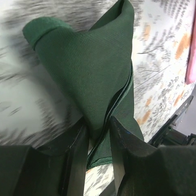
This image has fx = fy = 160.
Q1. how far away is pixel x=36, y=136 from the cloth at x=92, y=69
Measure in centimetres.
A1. 6.8 cm

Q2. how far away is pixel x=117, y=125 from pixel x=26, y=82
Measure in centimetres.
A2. 6.5 cm

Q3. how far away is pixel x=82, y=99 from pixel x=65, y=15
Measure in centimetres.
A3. 5.0 cm

